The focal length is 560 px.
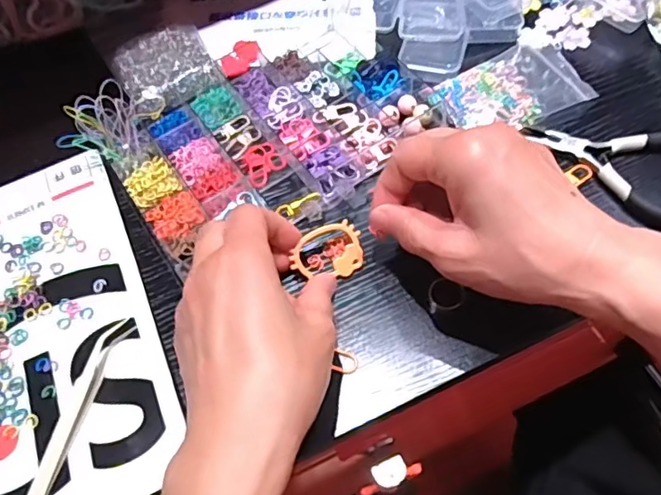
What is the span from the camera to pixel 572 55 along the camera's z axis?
0.42 meters

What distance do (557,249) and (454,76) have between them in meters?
0.19

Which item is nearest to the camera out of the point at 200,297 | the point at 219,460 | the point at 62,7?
the point at 219,460

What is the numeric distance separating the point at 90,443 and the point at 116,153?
0.19 m

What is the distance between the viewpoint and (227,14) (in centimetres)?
47.0

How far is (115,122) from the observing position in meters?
0.38

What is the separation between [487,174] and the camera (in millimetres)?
258

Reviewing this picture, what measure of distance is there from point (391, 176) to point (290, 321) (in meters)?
0.10

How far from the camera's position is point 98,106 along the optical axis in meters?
0.37

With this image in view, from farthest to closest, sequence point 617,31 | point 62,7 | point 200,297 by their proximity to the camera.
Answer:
point 62,7 > point 617,31 > point 200,297

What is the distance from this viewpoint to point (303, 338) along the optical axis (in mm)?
257

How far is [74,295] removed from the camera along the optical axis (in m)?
0.35

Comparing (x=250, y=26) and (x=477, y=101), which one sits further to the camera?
(x=250, y=26)

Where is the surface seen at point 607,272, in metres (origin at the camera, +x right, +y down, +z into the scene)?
(0.121, 0.011, 0.245)

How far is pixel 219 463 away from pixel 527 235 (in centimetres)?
16.3

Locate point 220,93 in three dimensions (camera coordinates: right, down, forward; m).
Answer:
(-0.081, -0.113, 0.414)

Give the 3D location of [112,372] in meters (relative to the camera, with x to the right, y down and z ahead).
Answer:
(-0.124, 0.071, 0.319)

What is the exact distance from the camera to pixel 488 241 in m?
0.26

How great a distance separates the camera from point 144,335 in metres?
0.33

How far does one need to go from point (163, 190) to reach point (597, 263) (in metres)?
0.27

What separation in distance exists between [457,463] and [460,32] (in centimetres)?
75.0

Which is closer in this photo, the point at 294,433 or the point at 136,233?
the point at 294,433

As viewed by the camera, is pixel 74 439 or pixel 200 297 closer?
pixel 200 297
